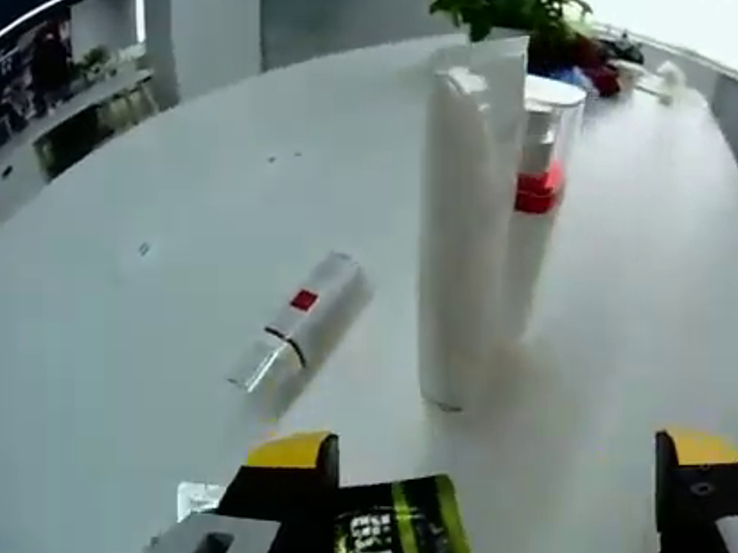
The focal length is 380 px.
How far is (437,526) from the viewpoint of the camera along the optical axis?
156 millimetres

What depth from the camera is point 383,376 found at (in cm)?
22.9

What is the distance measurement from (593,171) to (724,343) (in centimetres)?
28.6

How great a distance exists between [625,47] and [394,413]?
1.535 metres

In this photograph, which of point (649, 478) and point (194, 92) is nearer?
point (649, 478)

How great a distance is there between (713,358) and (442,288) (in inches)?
9.72

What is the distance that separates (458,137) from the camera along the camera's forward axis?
0.082 metres

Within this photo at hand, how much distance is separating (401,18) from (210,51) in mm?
1296

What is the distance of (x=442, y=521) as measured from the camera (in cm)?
15.8

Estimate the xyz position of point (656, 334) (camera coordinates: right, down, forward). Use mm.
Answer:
(208, 45, 219)

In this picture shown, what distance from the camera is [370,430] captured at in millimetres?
203

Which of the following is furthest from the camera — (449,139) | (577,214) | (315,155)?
(315,155)

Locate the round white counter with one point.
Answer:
(124, 300)

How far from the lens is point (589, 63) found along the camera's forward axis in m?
0.674

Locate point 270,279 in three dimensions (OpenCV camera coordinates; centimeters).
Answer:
(-8.1, 0.2, 30.3)

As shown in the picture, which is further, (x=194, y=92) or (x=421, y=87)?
(x=194, y=92)

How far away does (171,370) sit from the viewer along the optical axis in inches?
9.62

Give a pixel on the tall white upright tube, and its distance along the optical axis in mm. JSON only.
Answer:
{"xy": [467, 218], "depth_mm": 100}

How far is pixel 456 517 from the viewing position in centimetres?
15.8
